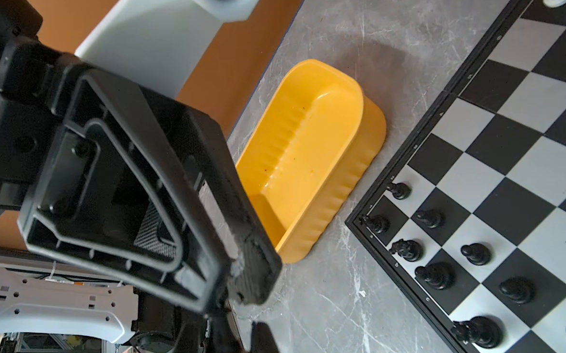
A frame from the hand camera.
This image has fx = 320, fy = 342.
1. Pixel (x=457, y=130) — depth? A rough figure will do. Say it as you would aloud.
thirty-two centimetres
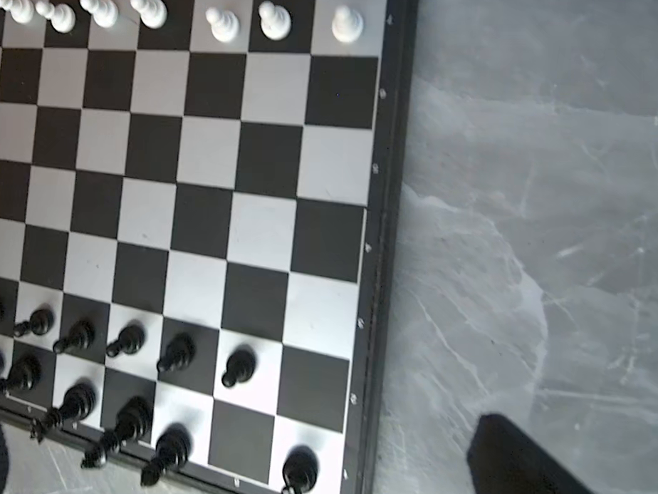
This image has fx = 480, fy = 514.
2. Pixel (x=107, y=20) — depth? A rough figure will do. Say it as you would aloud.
twenty-six centimetres
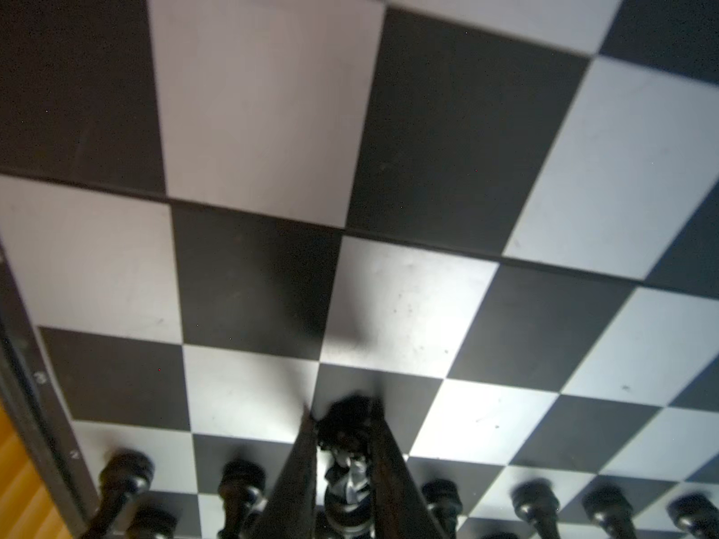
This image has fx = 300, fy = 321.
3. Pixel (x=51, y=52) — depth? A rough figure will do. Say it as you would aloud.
five centimetres
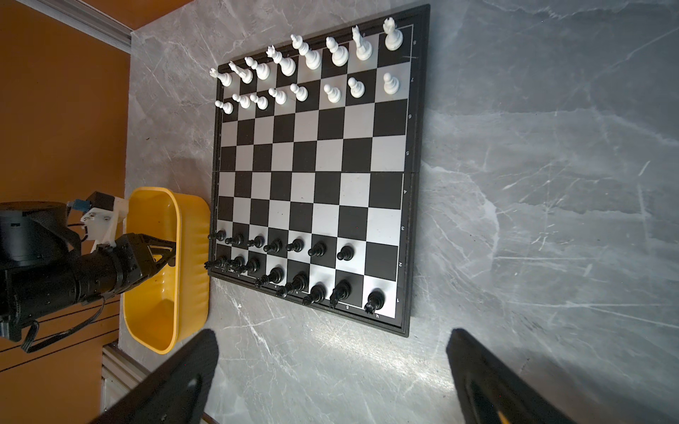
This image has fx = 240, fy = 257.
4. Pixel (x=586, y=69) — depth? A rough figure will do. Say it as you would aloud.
twenty centimetres
